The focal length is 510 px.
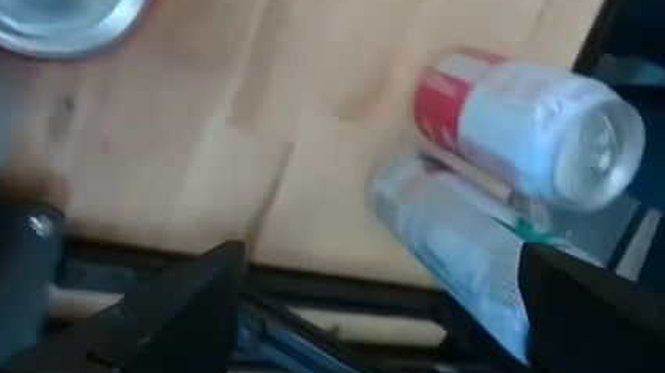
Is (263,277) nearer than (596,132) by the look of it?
No

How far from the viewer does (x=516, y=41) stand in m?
0.343

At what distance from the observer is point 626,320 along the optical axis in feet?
0.235

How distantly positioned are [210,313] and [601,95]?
20.9cm

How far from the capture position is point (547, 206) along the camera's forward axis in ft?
0.814

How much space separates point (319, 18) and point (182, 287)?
0.234 meters

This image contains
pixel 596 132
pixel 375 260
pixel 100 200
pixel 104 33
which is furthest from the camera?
pixel 375 260

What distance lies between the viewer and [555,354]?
9.1 cm

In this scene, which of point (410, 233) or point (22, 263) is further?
point (410, 233)

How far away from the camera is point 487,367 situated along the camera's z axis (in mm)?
421

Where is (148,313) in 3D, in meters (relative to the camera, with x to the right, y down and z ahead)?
(-0.026, 0.018, 0.072)

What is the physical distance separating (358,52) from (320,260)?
0.143 metres

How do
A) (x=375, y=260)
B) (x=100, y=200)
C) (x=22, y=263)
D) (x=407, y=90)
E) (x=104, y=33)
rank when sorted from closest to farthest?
1. (x=104, y=33)
2. (x=22, y=263)
3. (x=100, y=200)
4. (x=407, y=90)
5. (x=375, y=260)

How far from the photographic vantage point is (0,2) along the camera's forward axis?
0.129m

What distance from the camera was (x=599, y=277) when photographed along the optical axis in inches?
3.35

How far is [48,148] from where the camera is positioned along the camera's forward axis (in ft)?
0.858

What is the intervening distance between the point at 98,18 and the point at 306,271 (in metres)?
0.245

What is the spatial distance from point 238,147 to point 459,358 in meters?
0.259

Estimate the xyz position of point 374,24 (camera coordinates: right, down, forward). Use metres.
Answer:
(0.025, -0.096, 0.301)

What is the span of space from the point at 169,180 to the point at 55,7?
0.167 metres

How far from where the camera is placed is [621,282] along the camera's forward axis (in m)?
0.083

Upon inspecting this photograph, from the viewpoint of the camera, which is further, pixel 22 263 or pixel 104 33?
pixel 22 263

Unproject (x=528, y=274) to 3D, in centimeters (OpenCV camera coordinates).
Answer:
(3.9, 1.8, 10.1)
